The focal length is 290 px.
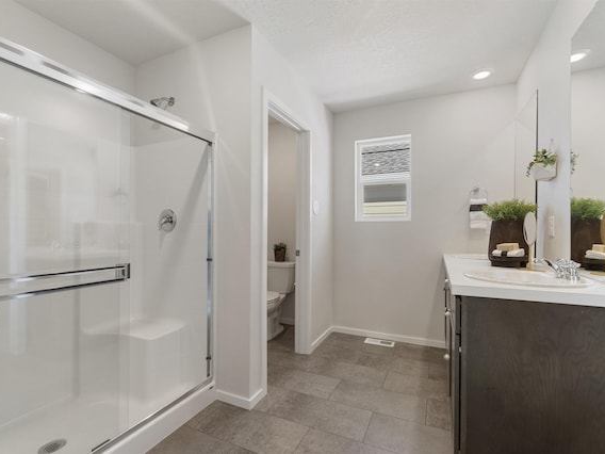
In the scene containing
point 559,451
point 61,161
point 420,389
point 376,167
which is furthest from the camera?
point 376,167

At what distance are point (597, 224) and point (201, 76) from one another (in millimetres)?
2529

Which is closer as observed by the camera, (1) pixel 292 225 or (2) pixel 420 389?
(2) pixel 420 389

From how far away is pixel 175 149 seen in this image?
6.95ft

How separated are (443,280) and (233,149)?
2254 millimetres

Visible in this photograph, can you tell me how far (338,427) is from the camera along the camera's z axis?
5.68ft

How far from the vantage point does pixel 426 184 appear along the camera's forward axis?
9.77ft

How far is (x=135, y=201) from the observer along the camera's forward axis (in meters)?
2.15

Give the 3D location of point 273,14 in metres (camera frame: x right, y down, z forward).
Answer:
(-0.19, -1.35, 1.85)

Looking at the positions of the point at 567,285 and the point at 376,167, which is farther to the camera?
the point at 376,167

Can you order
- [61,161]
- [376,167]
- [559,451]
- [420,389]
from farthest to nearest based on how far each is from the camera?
[376,167] → [420,389] → [61,161] → [559,451]

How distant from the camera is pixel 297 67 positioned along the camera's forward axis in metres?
2.49

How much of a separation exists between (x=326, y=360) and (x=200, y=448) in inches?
50.9

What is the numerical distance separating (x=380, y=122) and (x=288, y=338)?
256cm

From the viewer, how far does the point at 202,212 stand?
2.10 m

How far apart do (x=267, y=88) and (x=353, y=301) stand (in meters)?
2.31

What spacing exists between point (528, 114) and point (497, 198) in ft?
2.45

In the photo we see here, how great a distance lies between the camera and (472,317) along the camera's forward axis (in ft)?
3.98

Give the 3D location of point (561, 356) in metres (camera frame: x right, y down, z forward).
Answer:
(0.98, 0.49, 1.11)

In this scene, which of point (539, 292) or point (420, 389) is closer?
point (539, 292)

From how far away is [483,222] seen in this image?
8.94ft

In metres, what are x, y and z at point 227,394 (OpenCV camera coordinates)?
(-0.51, 1.15, 1.99)

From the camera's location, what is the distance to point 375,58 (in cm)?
233
